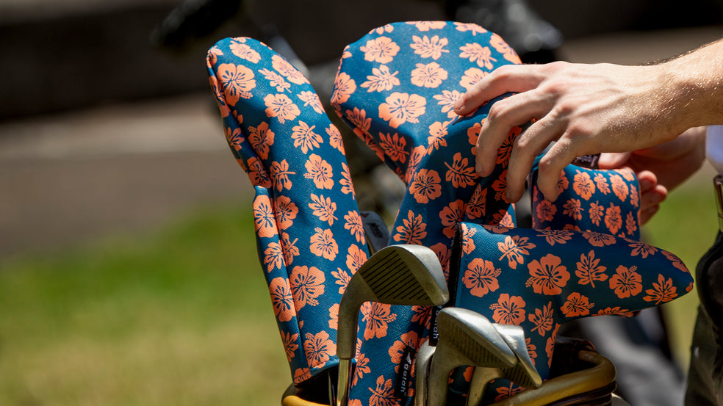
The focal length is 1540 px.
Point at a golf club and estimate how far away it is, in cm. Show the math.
Pixel: (386, 288)
Edges: (334, 402), (426, 247)
Span in the image = sqrt((426 - 334)**2 + (402 - 247)**2) = 180 px
Physical span ~ 12.7 cm
Depth = focal length * physical span / span in the image = 1540 * 12.7 / 180 = 108.7 cm
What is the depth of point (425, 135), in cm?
119.1
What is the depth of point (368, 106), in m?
1.213
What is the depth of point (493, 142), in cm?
114.5
